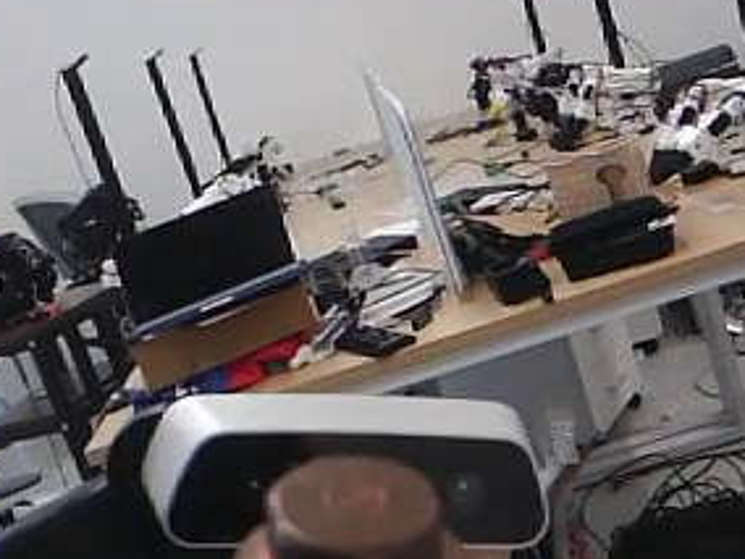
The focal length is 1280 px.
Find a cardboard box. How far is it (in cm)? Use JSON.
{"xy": [169, 358], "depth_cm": 193.4}
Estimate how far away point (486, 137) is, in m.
4.01
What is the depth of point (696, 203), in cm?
208.4
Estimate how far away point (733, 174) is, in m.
2.20
